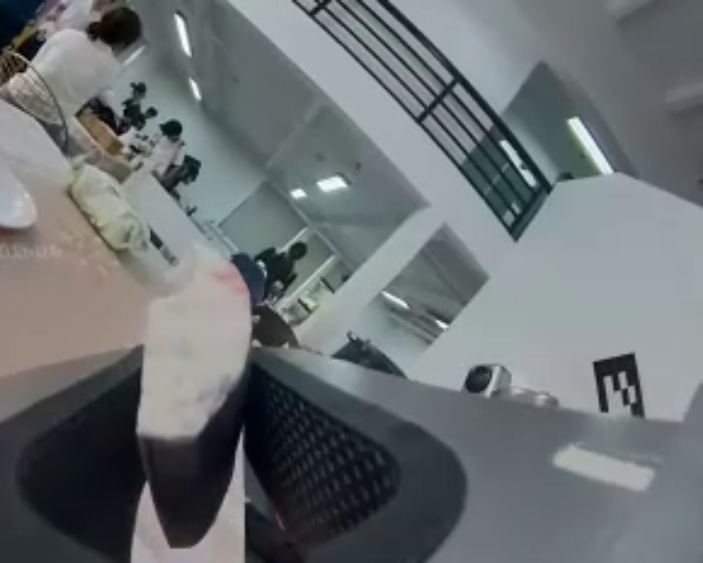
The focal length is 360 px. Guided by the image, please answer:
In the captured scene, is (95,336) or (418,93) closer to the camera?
(95,336)

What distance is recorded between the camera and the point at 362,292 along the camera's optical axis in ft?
11.250

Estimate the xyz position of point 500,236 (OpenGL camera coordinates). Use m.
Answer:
(1.501, 0.392, -3.854)

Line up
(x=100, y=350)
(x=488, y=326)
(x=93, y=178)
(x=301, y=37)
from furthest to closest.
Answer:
(x=488, y=326) > (x=301, y=37) > (x=93, y=178) > (x=100, y=350)

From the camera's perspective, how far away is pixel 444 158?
354.9cm

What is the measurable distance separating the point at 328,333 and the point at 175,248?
249.7 centimetres

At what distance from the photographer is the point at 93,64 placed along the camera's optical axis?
113.8 centimetres

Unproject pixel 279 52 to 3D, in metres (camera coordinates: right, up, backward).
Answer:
(-0.544, 2.108, -2.945)

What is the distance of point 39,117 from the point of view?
103.7 cm

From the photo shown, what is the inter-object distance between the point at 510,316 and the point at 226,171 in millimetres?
3657

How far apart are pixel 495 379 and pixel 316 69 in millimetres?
3450

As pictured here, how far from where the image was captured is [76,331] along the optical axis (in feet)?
0.917

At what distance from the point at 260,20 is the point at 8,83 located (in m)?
2.594

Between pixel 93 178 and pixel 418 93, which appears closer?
pixel 93 178

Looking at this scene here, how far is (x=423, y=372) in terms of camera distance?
3.562 metres

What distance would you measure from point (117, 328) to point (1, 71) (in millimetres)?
1605

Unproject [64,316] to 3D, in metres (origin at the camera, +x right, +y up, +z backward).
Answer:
(-0.254, -0.049, -0.274)

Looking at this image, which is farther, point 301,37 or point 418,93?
point 418,93

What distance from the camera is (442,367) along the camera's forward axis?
349.0cm

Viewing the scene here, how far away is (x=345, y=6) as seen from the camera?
3.117 metres

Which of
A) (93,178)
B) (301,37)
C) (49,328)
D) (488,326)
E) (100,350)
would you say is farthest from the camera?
(488,326)

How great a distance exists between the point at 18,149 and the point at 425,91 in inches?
151.30

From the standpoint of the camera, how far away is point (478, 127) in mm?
3793
